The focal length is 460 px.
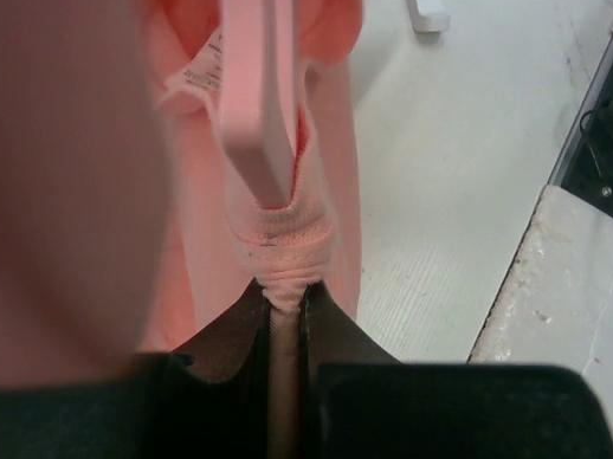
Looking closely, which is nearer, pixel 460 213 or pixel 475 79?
pixel 460 213

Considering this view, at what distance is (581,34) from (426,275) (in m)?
0.327

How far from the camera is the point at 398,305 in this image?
394 mm

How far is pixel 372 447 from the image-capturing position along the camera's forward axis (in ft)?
0.108

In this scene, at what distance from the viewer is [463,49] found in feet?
1.527

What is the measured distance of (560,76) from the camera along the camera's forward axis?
1.541ft

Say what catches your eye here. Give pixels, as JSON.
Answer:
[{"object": "hanger", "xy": [262, 59]}]

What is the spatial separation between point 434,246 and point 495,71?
7.88 inches

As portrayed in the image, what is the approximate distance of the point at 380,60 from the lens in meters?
0.452

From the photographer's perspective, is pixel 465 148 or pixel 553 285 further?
pixel 465 148

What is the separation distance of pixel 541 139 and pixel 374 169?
6.88 inches

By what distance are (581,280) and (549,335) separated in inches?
2.40

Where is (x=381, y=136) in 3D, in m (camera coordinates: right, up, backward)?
(0.071, 0.088, -0.432)

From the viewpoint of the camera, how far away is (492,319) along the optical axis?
1.298 ft

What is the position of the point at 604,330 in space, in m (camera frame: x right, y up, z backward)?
(0.263, -0.089, -0.402)

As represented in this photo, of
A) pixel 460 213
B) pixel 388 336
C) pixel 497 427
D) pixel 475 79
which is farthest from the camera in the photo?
pixel 475 79

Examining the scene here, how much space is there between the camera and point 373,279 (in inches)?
15.67

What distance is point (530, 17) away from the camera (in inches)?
19.08
